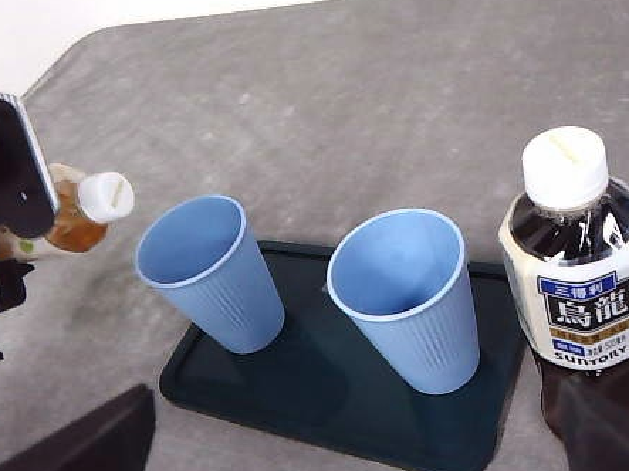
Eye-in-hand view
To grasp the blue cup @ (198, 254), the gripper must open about 71 mm.
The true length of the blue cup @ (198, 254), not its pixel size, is 119 mm.
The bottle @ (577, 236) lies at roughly 249 mm from the camera.
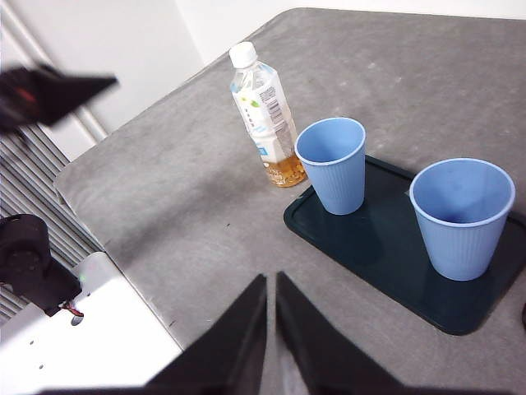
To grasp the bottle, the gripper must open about 61 mm.
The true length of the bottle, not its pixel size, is 207 mm.
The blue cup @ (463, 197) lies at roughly 375 mm from the camera.
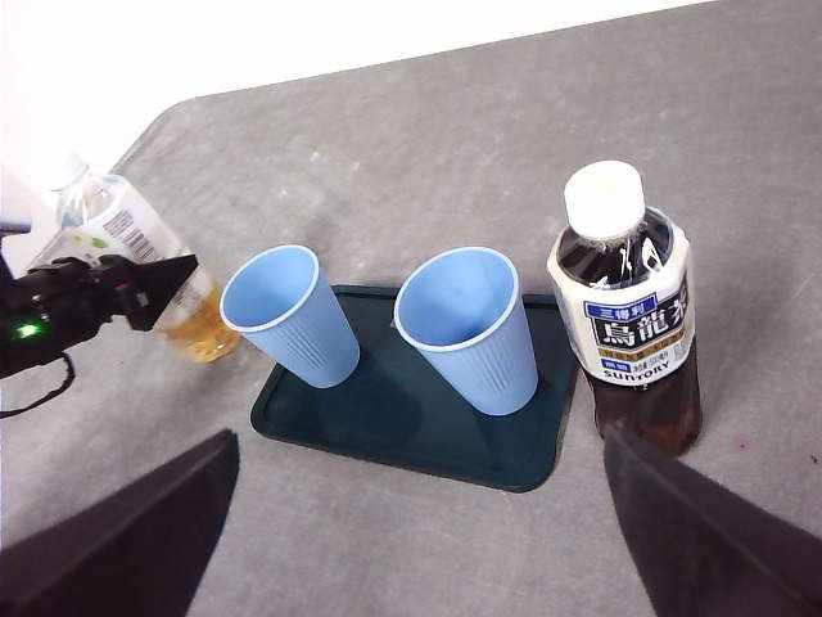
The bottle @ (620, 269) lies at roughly 245 mm from the camera.
